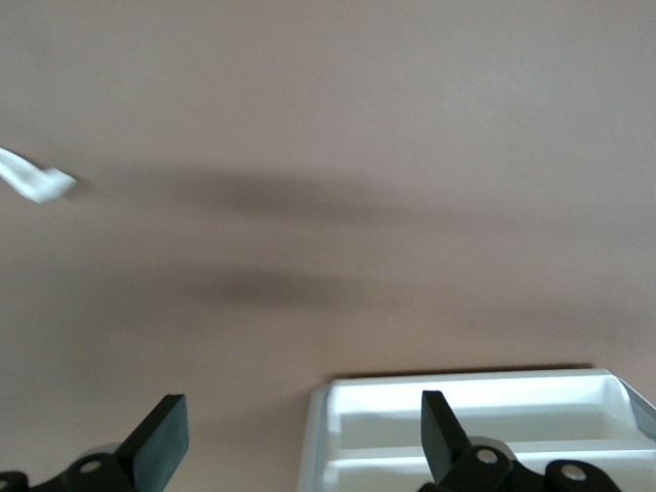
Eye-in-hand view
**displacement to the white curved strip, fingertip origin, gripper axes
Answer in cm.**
24 centimetres to the left, 11 centimetres up and 18 centimetres forward

